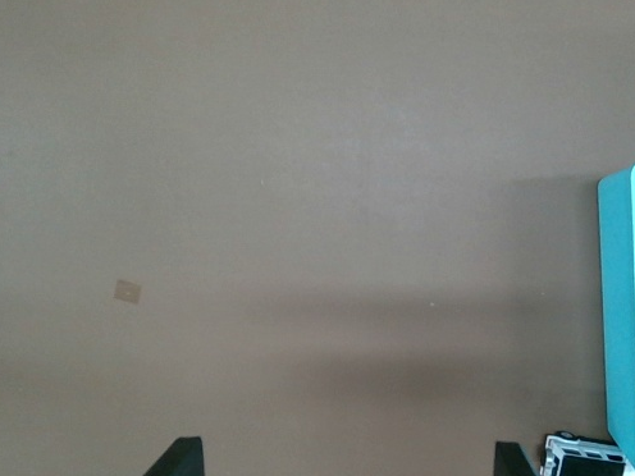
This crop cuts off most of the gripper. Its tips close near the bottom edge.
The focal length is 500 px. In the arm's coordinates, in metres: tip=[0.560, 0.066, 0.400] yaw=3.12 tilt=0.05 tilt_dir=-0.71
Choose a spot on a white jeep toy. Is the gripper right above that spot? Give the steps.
White jeep toy: pixel (584, 465)
Going straight down, the gripper lands at: (386, 295)
Error right in the picture ≈ 0.211 m
Error up in the picture ≈ -0.178 m
Picture right, in the arm's axes = (cos(yaw), sin(yaw)) = (cos(3.12), sin(3.12)) = (-1.000, 0.022)
Picture up, in the arm's axes = (-sin(yaw), cos(yaw)) = (-0.022, -1.000)
Move = error right * picture right + error up * picture up = 0.211 * (-1.000, 0.022) + (-0.178) * (-0.022, -1.000) = (-0.207, 0.183) m
Goal = tip + move = (0.560, 0.066) + (-0.207, 0.183) = (0.353, 0.249) m
Length of the move = sqrt((-0.207)^2 + 0.183^2) = 0.276 m
Lined up (within 0.02 m)? 0.276 >= 0.02, so no
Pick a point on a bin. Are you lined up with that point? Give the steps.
Bin: pixel (618, 349)
Going straight down, the gripper lands at: (386, 295)
Error right in the picture ≈ 0.241 m
Error up in the picture ≈ -0.053 m
Picture right, in the arm's axes = (cos(yaw), sin(yaw)) = (cos(3.12), sin(3.12)) = (-1.000, 0.022)
Picture up, in the arm's axes = (-sin(yaw), cos(yaw)) = (-0.022, -1.000)
Move = error right * picture right + error up * picture up = 0.241 * (-1.000, 0.022) + (-0.053) * (-0.022, -1.000) = (-0.240, 0.058) m
Goal = tip + move = (0.560, 0.066) + (-0.240, 0.058) = (0.320, 0.124) m
Length of the move = sqrt((-0.240)^2 + 0.058^2) = 0.247 m
Lined up (within 0.02 m)? 0.247 >= 0.02, so no
